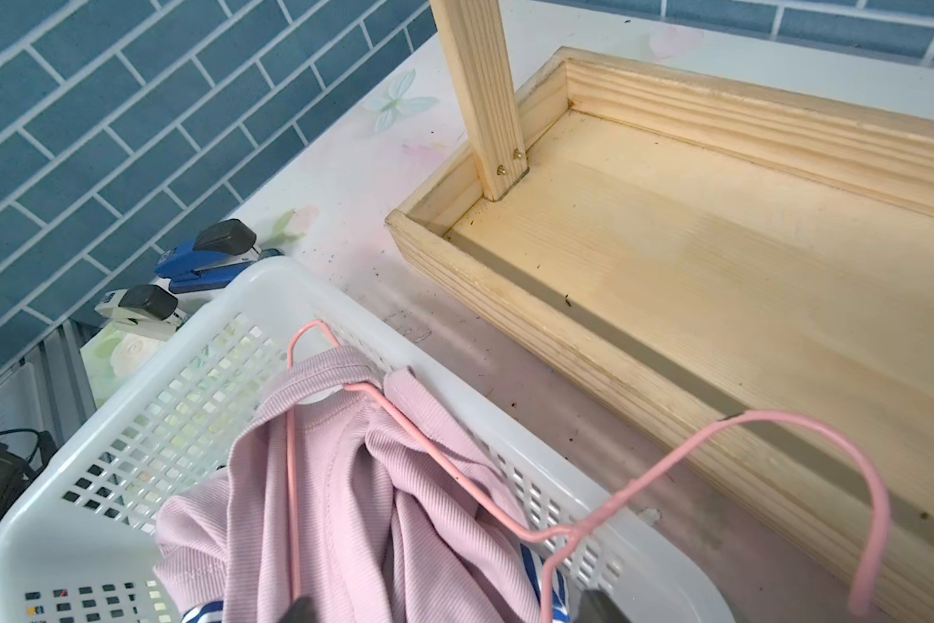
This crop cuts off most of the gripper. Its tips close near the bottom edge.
Input: How far are the pincers' tips from the basket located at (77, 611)?
Output: Something like 296 millimeters.
